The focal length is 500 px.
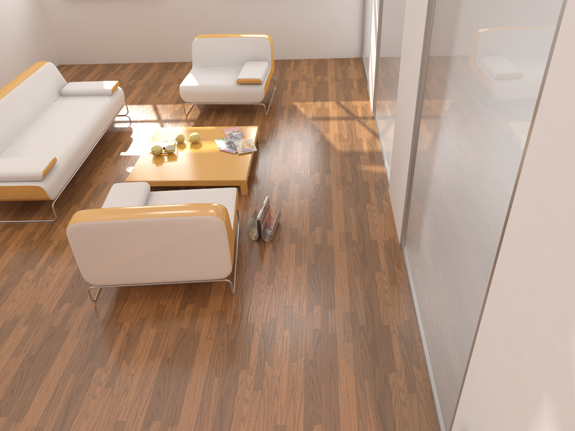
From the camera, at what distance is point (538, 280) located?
1.28 m

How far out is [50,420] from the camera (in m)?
2.51

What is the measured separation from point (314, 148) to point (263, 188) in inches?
32.3

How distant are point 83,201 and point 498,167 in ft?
11.4

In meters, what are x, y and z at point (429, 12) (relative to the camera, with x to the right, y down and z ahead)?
(0.74, -1.05, 2.57)

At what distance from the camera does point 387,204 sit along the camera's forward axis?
12.9 ft

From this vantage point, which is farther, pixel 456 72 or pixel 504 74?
pixel 456 72

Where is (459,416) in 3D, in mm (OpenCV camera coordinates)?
(694, 814, 2014)

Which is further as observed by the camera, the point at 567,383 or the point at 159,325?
the point at 159,325

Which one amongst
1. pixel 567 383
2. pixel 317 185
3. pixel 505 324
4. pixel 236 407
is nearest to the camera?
pixel 567 383

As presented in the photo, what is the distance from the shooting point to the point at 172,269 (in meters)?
2.99

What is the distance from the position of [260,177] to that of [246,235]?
826 millimetres

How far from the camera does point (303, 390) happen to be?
8.51ft

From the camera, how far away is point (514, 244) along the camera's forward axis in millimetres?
1433

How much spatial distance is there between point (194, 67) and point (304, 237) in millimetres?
2995

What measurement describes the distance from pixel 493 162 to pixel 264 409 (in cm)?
165

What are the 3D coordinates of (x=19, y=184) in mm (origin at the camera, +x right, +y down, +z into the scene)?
(-2010, -234, 3742)

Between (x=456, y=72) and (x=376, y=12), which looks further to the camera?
(x=376, y=12)

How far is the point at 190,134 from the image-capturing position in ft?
15.6

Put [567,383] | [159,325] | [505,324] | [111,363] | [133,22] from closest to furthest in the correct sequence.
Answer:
[567,383]
[505,324]
[111,363]
[159,325]
[133,22]

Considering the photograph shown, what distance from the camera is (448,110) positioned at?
2.24 meters

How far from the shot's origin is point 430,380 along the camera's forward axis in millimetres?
2580

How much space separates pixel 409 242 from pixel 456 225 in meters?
1.12
